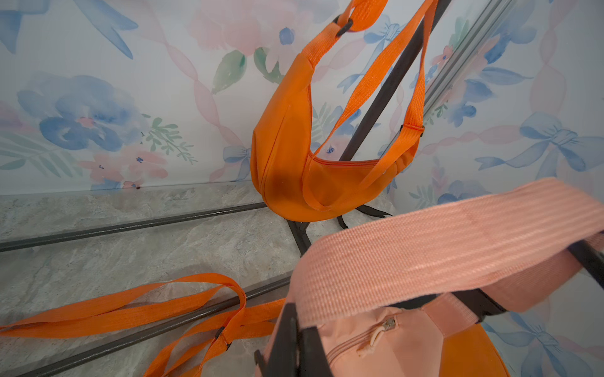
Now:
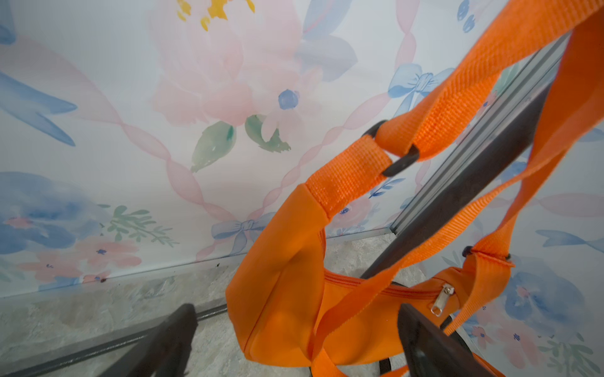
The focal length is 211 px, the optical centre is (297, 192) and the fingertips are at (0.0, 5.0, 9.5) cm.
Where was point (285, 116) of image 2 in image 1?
[283, 51]
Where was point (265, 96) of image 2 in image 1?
[269, 32]
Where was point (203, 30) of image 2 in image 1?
out of view
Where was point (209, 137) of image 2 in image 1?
[226, 63]
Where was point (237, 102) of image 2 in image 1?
[249, 35]
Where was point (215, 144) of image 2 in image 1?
[230, 70]
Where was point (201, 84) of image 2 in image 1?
[224, 16]
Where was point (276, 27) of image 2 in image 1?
out of view
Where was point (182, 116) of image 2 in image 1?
[209, 42]
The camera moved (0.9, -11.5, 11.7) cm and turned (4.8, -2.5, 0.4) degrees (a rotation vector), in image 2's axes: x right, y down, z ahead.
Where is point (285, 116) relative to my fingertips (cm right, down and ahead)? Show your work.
Match in image 1: (283, 51)
Lens distortion: small, but non-square pixels can throw off triangulation
Estimated depth: about 31.1 cm
Right of the camera: about -1.8 cm
Down from the camera: about -10.5 cm
Offset = (right, down, depth) - fingertips = (-1.8, -10.5, 31.1) - (0.0, 5.0, 9.5) = (-1.8, -15.5, 21.6) cm
Between the fingers? no
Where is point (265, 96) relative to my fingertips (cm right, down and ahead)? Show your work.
Match in image 1: (269, 32)
Lens distortion: small, but non-square pixels can throw off triangulation
Estimated depth: about 28.2 cm
Right of the camera: about -4.3 cm
Down from the camera: about -11.9 cm
Offset = (right, down, depth) - fingertips = (-4.3, -11.9, 28.2) - (0.0, 5.0, 9.5) = (-4.3, -16.9, 18.7) cm
Between the fingers? no
